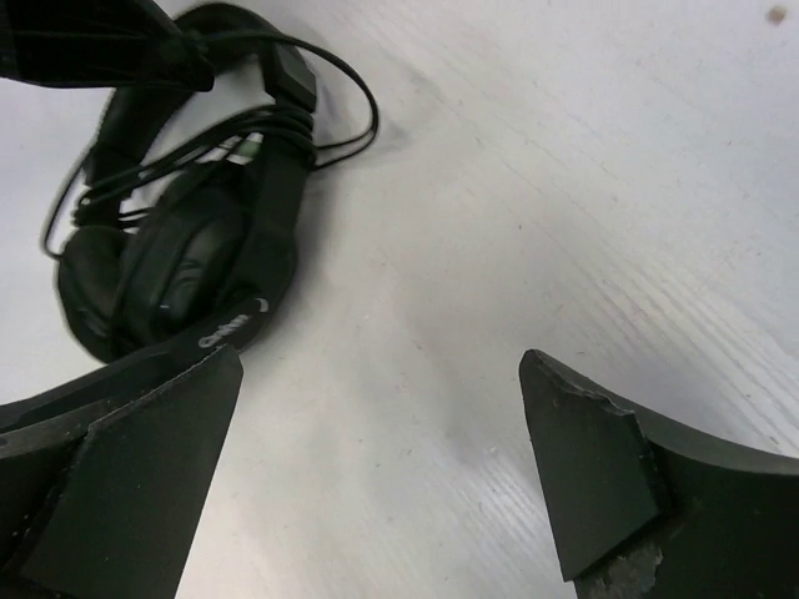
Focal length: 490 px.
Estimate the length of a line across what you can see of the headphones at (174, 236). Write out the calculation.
True size ≈ 18.3 cm
Endpoints: (103, 360), (289, 37)
Size in the image = √((289 − 103)² + (360 − 37)²) = 373 px
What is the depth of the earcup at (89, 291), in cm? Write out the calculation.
True size ≈ 6.3 cm
Endpoints: (85, 347), (95, 226)
Size in the image = √((95 − 85)² + (347 − 226)²) = 121 px
Distance from the camera = focal length × true size ÷ size in the image = 490 × 6.3 ÷ 121 = 25.5 cm
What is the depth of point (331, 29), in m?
0.268
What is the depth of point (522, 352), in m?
0.200
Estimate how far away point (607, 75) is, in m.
0.197
